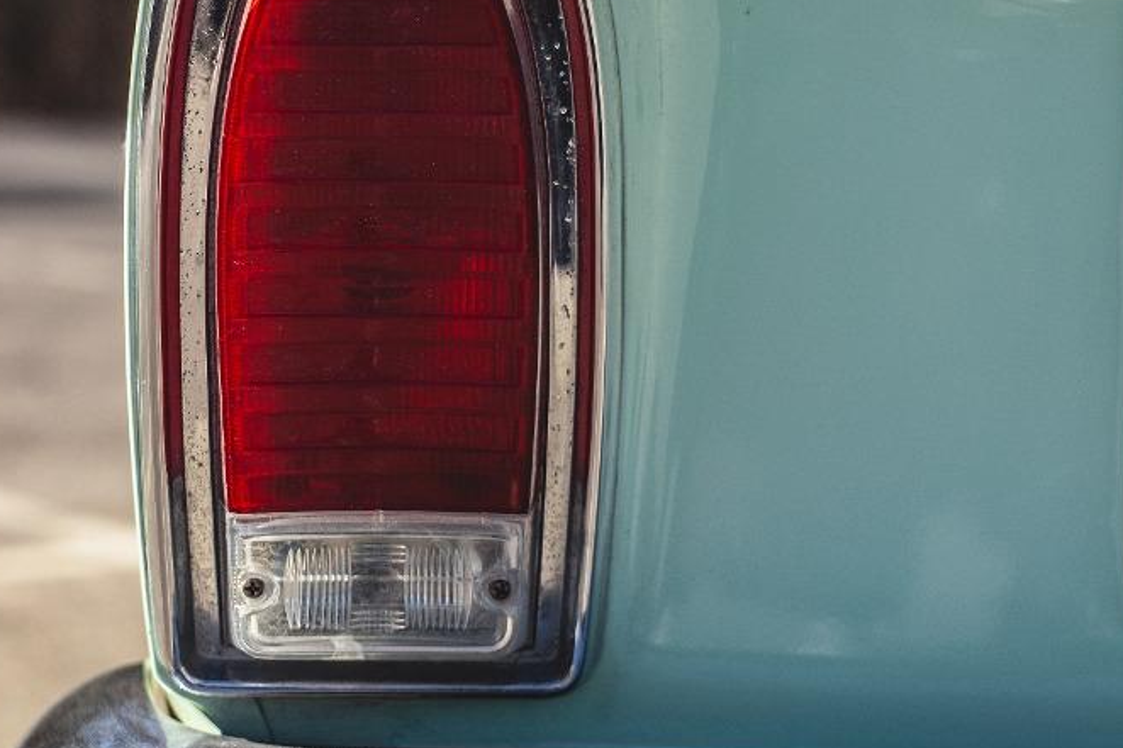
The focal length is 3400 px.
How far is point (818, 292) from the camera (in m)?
0.881
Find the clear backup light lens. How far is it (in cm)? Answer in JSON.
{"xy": [379, 584], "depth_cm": 89.8}
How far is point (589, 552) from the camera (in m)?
0.892
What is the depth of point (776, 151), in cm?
88.0
